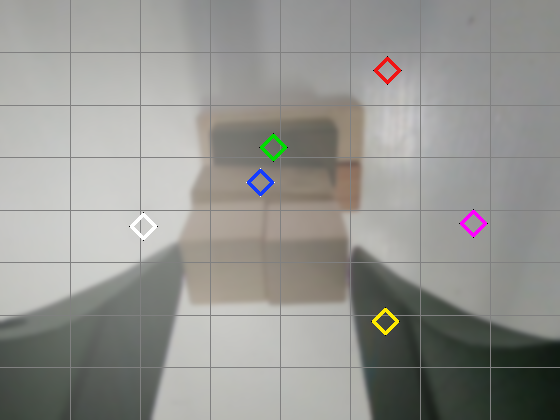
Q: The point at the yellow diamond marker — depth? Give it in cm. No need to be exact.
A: 10 cm.
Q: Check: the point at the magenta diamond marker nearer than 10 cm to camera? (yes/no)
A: No.
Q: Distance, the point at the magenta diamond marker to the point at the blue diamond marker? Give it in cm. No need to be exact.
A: 16 cm.
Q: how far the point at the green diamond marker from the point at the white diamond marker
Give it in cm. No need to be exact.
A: 12 cm.
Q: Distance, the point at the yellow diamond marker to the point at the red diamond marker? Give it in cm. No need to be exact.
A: 15 cm.
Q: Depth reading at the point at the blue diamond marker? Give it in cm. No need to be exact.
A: 17 cm.
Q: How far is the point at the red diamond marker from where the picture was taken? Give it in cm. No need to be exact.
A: 21 cm.
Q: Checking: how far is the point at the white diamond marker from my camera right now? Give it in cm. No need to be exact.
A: 25 cm.
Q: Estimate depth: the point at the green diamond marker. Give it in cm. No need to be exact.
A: 18 cm.
